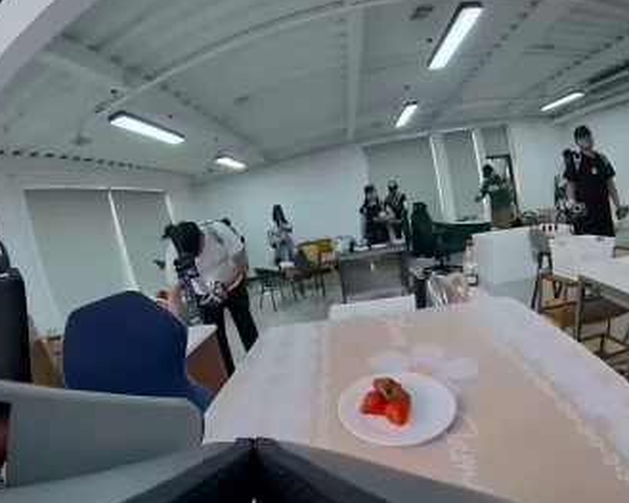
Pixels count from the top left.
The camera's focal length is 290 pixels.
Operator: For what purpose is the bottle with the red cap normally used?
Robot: Holding a drink
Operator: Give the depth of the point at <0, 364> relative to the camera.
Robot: 47.9 cm.
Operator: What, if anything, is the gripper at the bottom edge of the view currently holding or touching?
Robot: The gripper does not appear to be holding or touching any object.
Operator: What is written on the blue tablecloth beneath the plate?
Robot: The tablecloth is not blue but beige and white, and its cursive lettering is not fully legible.
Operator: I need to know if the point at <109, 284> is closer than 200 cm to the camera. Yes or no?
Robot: No.
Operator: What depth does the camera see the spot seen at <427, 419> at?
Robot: 32.3 cm.
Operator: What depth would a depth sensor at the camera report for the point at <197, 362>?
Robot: 125.6 cm.
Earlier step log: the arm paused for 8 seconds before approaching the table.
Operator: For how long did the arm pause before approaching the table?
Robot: 8 seconds
